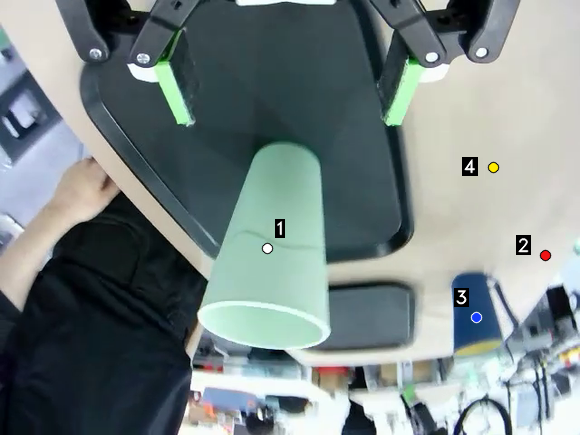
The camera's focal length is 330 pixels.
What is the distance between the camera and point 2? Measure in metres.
0.394 m
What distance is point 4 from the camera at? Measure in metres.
0.289 m
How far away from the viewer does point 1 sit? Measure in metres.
0.213 m
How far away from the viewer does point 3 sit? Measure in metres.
0.383 m
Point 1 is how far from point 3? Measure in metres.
0.344 m
